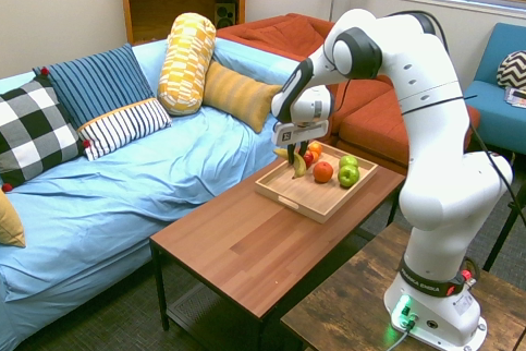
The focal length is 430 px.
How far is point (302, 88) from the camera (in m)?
1.102
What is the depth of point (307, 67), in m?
1.066
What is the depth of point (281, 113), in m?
1.209
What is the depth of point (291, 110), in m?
1.190
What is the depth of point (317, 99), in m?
1.213
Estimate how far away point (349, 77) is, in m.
1.048
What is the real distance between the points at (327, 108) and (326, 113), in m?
0.017
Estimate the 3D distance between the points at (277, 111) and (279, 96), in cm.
4.3
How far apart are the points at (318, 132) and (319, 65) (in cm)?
41.0
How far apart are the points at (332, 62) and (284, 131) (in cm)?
37.7
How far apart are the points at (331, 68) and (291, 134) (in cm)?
38.2
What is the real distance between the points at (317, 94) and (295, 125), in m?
0.173
